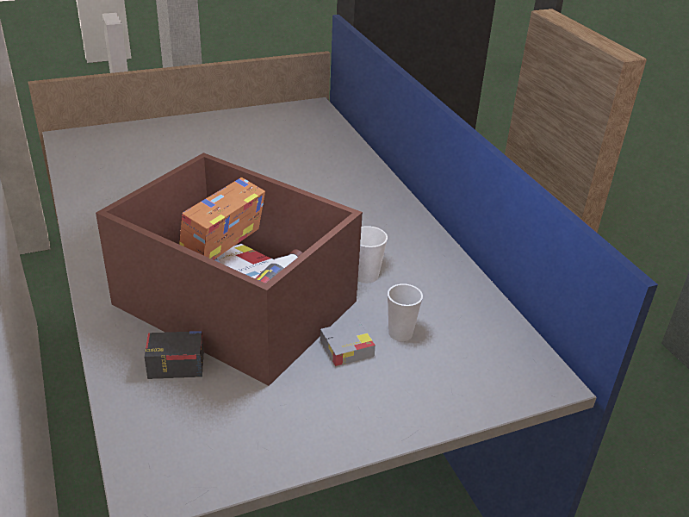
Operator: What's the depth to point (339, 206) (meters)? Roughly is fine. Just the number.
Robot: 1.5
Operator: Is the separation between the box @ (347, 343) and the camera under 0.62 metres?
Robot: no
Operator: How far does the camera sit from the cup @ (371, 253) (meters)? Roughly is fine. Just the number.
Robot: 1.6
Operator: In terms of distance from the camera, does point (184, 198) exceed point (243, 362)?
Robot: yes
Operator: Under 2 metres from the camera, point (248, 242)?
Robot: yes
